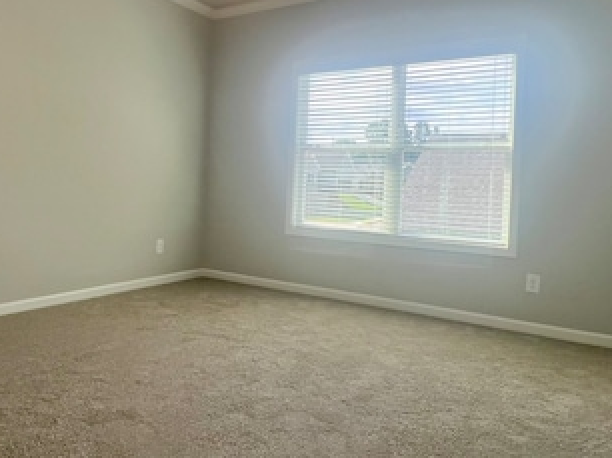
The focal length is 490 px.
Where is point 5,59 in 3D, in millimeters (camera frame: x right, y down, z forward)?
(-2004, -1130, 2930)

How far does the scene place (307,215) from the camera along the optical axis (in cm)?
442

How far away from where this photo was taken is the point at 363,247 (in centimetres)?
416

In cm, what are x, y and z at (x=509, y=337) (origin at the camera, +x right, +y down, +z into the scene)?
(129, 68, 355)

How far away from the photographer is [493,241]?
3746 mm

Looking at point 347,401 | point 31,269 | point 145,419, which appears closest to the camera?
point 145,419

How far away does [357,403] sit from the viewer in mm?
2304

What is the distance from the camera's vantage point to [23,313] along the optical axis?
3211 mm

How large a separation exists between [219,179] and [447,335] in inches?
97.6

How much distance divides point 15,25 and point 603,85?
3.87 m

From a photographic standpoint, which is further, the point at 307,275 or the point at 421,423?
the point at 307,275

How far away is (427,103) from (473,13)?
0.71 metres

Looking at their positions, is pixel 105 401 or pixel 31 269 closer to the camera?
pixel 105 401

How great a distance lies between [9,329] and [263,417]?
182 centimetres

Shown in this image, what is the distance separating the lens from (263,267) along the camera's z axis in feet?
15.1

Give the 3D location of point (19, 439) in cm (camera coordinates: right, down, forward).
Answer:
(-104, 74, 171)

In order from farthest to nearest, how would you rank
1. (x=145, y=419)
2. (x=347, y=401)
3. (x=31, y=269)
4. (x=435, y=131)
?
(x=435, y=131), (x=31, y=269), (x=347, y=401), (x=145, y=419)

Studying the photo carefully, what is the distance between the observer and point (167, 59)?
421 cm

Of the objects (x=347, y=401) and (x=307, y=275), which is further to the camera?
(x=307, y=275)

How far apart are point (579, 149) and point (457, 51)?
107cm

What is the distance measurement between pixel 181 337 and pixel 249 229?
5.78ft

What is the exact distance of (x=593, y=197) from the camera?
343 cm

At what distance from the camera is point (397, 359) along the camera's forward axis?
2928mm
